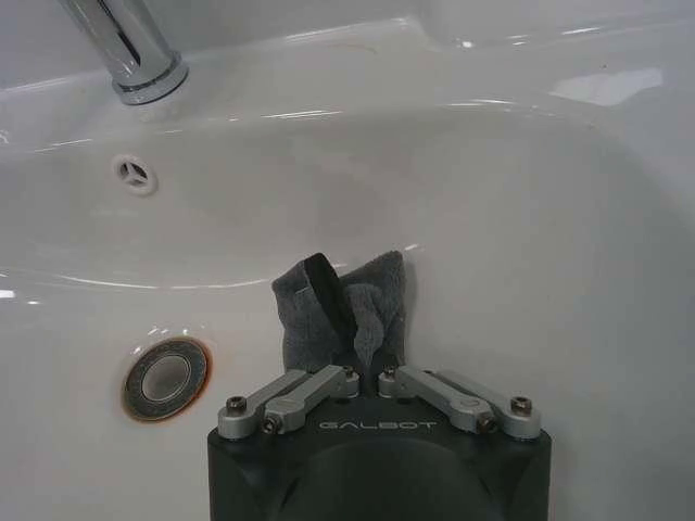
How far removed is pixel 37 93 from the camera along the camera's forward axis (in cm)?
29.7

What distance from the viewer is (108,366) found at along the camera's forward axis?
297 millimetres

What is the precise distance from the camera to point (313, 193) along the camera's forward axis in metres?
0.236

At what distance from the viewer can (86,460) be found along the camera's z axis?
264 mm

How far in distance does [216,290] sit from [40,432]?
15.0cm

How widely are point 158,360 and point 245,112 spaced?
0.596 feet

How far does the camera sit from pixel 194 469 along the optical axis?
9.65 inches

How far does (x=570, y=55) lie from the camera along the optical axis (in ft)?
0.633

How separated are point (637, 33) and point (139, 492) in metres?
0.353

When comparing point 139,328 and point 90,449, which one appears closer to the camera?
point 90,449

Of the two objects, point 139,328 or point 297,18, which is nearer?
point 297,18

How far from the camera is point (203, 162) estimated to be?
0.242m

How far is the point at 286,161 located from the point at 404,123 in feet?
0.220

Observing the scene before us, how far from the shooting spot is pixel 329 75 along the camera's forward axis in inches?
8.97

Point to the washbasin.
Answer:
[521, 216]

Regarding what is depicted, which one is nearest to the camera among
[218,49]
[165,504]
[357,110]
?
[357,110]

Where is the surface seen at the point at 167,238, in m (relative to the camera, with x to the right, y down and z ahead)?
(-0.115, -0.016, 0.279)

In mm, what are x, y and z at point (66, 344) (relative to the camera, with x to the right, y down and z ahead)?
(-199, 59, 303)
